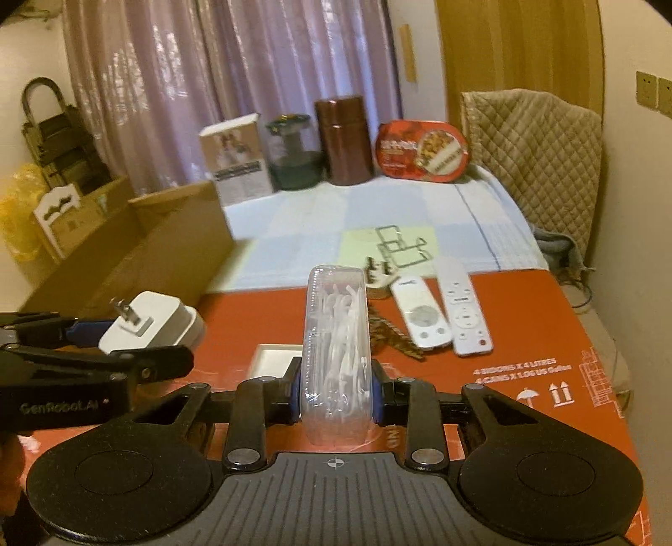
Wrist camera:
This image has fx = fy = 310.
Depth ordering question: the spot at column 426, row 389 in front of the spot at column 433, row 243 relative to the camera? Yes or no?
Yes.

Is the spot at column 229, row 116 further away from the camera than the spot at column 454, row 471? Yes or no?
Yes.

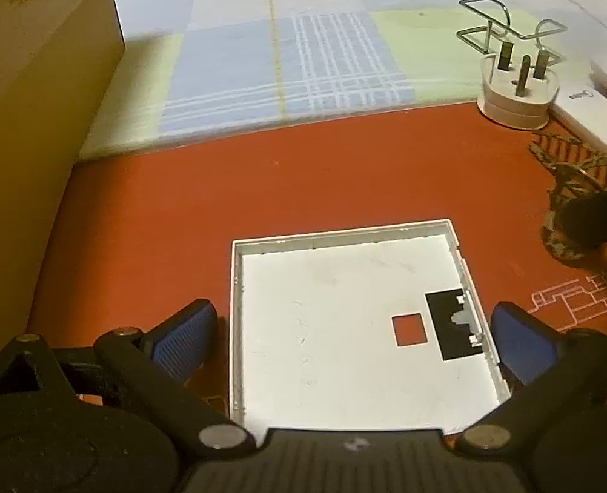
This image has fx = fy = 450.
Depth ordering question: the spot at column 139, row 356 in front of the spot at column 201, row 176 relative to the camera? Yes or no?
Yes.

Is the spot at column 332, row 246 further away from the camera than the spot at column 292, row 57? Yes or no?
No.

